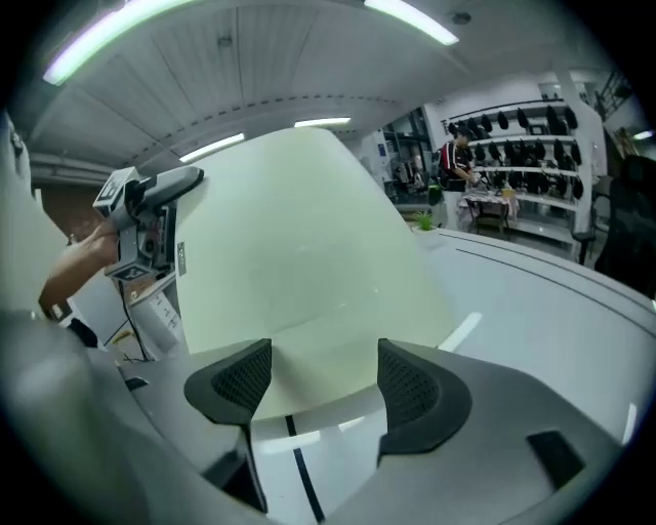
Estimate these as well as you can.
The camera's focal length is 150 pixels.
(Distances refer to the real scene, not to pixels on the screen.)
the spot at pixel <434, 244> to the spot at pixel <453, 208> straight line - 2.14 meters
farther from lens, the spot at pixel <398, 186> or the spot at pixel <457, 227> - the spot at pixel <398, 186>
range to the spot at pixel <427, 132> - 5.12 meters
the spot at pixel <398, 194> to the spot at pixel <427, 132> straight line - 4.11 meters
